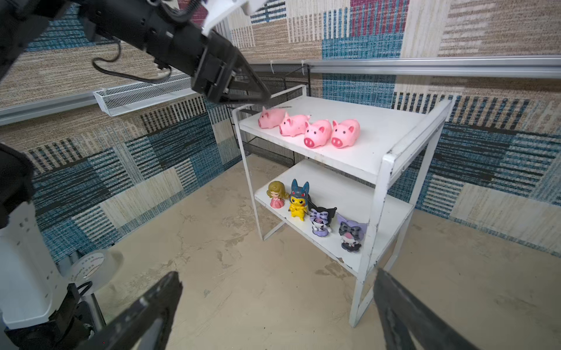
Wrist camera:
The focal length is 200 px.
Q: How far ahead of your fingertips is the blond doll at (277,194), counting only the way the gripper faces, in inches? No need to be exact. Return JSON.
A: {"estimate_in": 12}
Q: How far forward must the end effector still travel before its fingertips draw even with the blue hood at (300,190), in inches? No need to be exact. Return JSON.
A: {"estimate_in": 10}
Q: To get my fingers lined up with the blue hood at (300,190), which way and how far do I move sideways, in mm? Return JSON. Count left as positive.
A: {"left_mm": -47}
